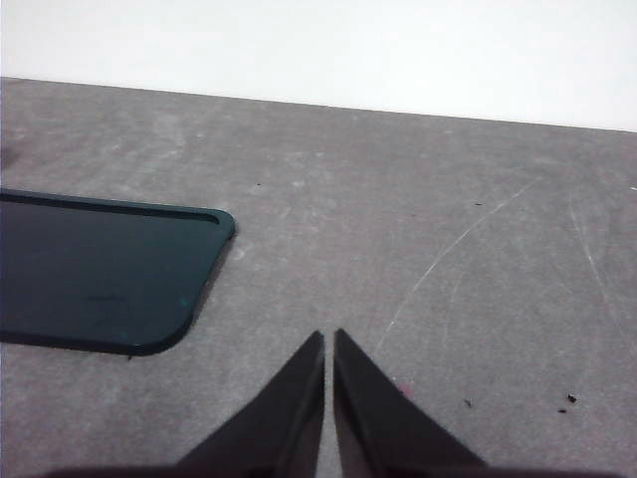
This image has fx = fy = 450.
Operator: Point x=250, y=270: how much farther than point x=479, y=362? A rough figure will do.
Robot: That's about 6 cm.
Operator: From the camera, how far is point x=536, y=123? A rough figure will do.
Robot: The depth is 69 cm.
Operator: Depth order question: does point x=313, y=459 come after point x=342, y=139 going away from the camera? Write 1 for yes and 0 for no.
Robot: 0
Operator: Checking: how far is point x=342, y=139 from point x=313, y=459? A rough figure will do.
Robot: I get 52 cm.
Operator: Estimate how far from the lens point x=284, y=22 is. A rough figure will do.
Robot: It's roughly 64 cm from the lens.
